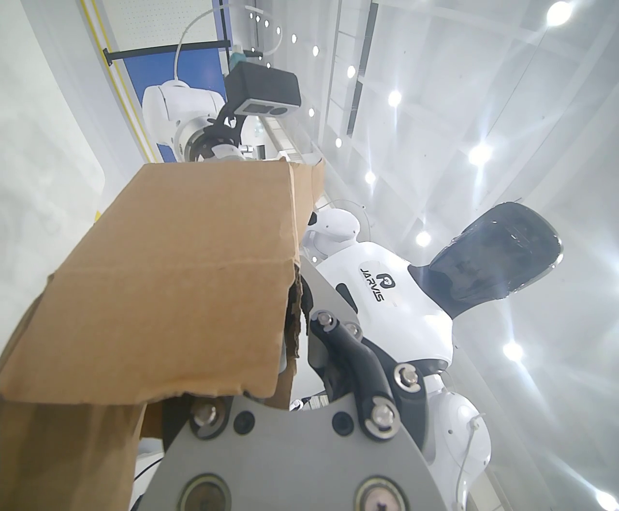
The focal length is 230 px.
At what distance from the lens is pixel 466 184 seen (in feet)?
10.71

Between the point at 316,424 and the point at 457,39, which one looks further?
the point at 457,39

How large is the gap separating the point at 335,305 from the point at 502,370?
435.0 centimetres

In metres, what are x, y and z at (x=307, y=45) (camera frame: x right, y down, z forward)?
(0.271, -4.792, 4.910)

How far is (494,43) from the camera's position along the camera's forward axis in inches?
92.73

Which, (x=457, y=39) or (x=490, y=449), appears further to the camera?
(x=457, y=39)

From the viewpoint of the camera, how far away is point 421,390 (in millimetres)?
70

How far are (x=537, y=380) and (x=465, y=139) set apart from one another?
3.28 m

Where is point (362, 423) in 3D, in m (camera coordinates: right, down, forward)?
(0.017, 0.041, 0.056)

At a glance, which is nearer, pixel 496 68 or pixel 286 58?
pixel 496 68

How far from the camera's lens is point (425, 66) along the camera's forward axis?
3215mm

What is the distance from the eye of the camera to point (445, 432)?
323mm

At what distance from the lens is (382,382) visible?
6.7cm

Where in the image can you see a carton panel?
[183, 271]

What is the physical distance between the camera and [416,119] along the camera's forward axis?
3.59 meters

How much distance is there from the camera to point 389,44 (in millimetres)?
3586

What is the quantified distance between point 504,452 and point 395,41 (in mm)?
6614

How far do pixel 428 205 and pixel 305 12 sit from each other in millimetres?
4863
